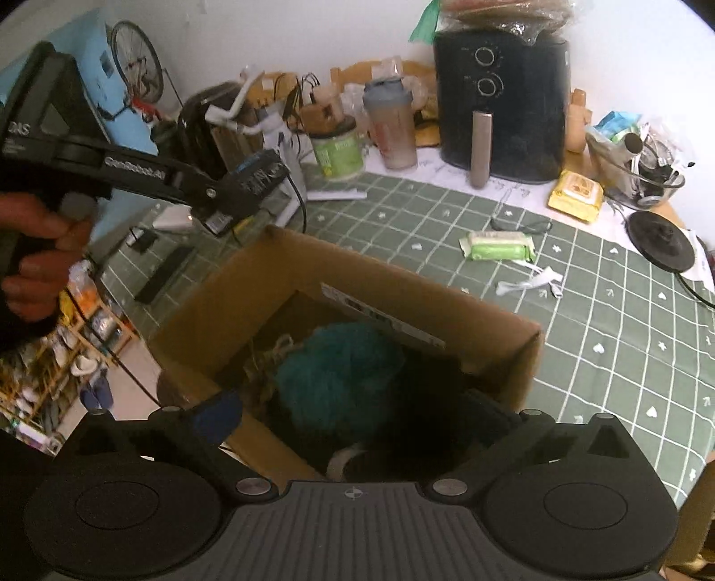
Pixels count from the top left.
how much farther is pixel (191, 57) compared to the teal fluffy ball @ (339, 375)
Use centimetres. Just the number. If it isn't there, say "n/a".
102.0

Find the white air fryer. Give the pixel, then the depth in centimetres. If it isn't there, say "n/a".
n/a

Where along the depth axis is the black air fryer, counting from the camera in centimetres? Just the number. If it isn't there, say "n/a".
43.3

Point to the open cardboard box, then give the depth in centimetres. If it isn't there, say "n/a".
(312, 267), 30.8 centimeters

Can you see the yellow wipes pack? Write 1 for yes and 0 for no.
1

